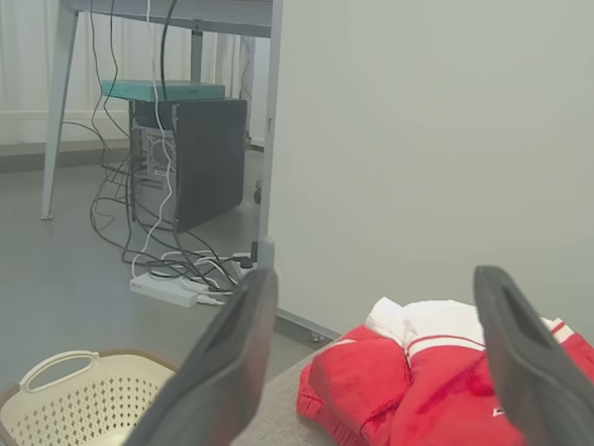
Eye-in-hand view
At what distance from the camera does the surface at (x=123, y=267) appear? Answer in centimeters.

157.0 cm.

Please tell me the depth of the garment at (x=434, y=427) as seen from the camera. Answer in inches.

9.3 in.

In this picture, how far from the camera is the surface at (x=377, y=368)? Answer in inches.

11.9 in.

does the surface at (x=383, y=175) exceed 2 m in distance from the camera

No.

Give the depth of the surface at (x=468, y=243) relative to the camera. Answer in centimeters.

85.1 cm.

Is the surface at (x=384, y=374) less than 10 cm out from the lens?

No.

